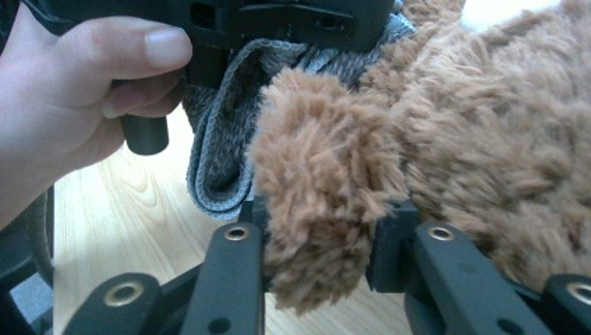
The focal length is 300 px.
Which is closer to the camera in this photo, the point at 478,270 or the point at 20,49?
the point at 478,270

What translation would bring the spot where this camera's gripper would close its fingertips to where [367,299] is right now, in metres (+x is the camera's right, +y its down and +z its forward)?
(0.027, 0.056, 0.035)

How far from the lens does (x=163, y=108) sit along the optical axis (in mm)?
138

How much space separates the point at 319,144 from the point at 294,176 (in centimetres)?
1.1

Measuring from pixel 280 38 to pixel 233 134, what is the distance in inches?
1.91

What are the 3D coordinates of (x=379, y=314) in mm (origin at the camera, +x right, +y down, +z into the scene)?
(40, 68, 140)

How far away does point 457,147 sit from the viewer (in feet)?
0.271

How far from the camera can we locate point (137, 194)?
314 mm

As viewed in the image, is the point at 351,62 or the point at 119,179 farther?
the point at 119,179

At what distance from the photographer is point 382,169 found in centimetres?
8.1

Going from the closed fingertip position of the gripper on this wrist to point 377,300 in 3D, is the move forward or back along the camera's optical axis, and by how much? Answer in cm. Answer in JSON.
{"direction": "forward", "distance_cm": 3.3}

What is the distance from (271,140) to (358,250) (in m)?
0.037

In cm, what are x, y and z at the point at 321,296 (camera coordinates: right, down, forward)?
(0.7, 3.4, 8.1)

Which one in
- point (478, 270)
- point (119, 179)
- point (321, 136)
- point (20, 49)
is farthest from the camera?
point (119, 179)

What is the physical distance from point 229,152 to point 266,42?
5.4cm

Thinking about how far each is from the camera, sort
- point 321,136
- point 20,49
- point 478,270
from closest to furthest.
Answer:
point 478,270, point 321,136, point 20,49

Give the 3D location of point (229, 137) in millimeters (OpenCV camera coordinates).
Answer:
(-31, -14, 142)

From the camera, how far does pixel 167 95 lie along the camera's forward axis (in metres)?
0.135

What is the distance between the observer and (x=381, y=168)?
0.265ft

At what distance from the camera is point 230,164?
14.8cm

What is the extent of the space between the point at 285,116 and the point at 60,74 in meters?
0.083

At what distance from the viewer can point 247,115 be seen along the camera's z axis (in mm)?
138

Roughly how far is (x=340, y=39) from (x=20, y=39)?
0.122 m

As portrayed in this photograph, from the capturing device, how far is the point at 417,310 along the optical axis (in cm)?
7.0

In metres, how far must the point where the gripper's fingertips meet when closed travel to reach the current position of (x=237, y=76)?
0.060

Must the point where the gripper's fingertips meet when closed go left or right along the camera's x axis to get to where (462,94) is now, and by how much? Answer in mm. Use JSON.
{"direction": "right", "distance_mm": 47}

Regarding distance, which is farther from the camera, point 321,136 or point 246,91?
point 246,91
